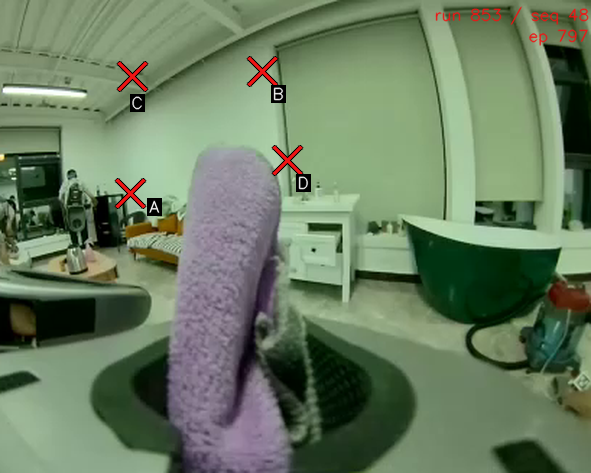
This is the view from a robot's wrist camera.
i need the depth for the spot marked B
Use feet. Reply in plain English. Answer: The range from the camera to the spot marked B is 6.3 ft.
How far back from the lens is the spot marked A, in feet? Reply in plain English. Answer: By my estimate, the spot marked A is 11.0 ft from the camera.
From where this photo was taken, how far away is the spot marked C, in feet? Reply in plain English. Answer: The picture puts the spot marked C at a depth of 6.9 ft.
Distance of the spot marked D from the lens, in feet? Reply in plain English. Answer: Looking through the camera, the spot marked D is about 7.4 ft away.
